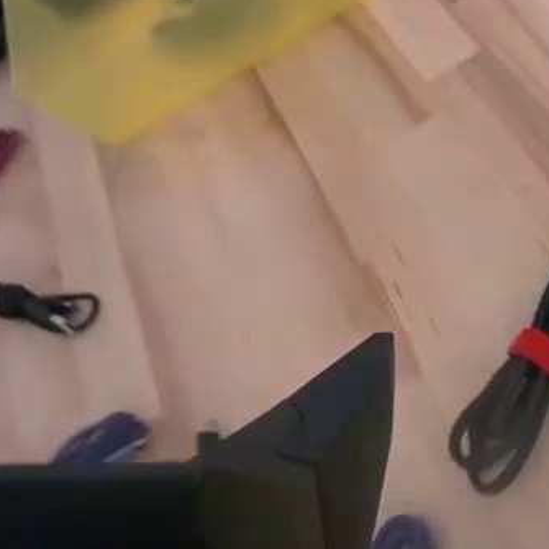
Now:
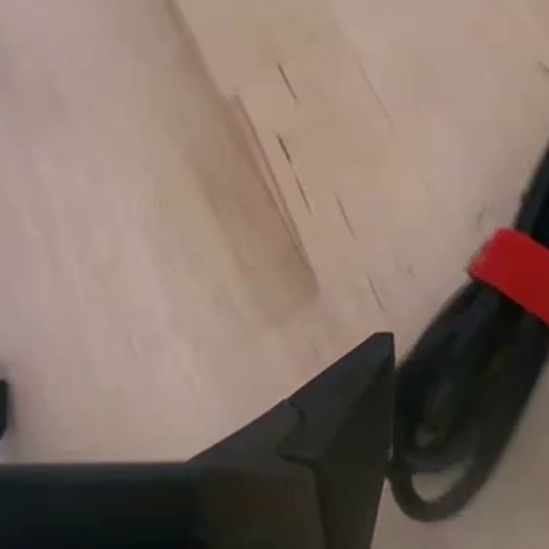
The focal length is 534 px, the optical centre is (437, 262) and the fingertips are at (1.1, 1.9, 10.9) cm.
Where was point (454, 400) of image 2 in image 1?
[504, 420]
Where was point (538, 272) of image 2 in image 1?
[546, 348]
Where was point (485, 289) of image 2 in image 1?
[518, 358]
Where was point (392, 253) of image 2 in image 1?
[463, 347]
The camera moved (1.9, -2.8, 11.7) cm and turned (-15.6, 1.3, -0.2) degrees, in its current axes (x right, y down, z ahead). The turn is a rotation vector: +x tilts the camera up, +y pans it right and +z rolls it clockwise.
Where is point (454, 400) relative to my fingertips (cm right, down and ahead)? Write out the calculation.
Same point in image 1: (504, 420)
Lens distortion: small
Corrected for the turn = (504, 420) rotated by (15.6, -1.3, 0.2) degrees = (489, 270)
Shift in y = 270 − 400 = -130 px
Pixels from centre = 270 − 262 = 8 px
Depth = (focal length × move down − pixels from centre × move ahead) / shift = (534 × (-2.8) − 8 × 11.7) / (-130) = (-1495.2 − 93.6) / (-130) = -1588.8 / (-130) = 12.2 cm
Right of the camera = (x − centre x) × depth / focal length = (454 − 437) × 12.2 / 534 = 0.4 cm
Down from the camera = (y − centre y) × depth / focal length = (400 − 262) × 12.2 / 534 = 3.2 cm
Offset = (right, down, depth) − fingertips = (0.4, 3.2, 12.2) − (1.1, 1.9, 10.9) = (-0.7, 1.3, 1.3) cm
Between the fingers? maybe
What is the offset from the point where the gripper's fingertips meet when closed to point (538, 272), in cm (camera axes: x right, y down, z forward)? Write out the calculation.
Same point in image 1: (546, 348)
Lens distortion: small
Corrected for the turn = (546, 348) rotated by (15.6, -1.3, 0.2) degrees = (533, 202)
Shift in y = 202 − 272 = -70 px
Pixels from centre = 202 − 262 = -60 px
Depth = (focal length × move down − pixels from centre × move ahead) / shift = (534 × (-2.8) − (-60) × 11.7) / (-70) = (-1495.2 − (-702)) / (-70) = -793.2 / (-70) = 11.3 cm
Right of the camera = (x − centre x) × depth / focal length = (538 − 437) × 11.3 / 534 = 2.1 cm
Down from the camera = (y − centre y) × depth / focal length = (272 − 262) × 11.3 / 534 = 0.2 cm
Offset = (right, down, depth) − fingertips = (2.1, 0.2, 11.3) − (1.1, 1.9, 10.9) = (1.0, -1.7, 0.4) cm
Between the fingers? maybe
